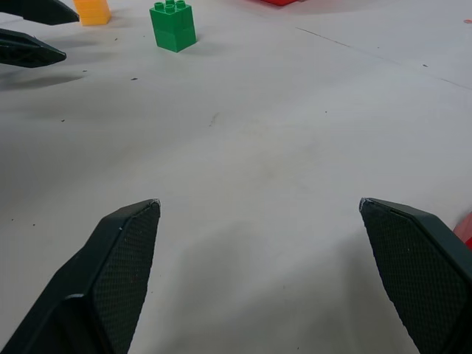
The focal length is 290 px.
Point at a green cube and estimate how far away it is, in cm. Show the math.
Pixel: (174, 24)
Opposite edges: (153, 29), (193, 21)
Span in the image = √((193 - 153)² + (29 - 21)²) = 41 px
Real span ≈ 4.2 cm
Distance from the camera = focal length · real span / span in the image = 290 · 4.2 / 41 = 29.7 cm
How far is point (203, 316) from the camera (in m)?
0.115
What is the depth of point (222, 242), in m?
0.140
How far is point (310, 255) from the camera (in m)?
0.133
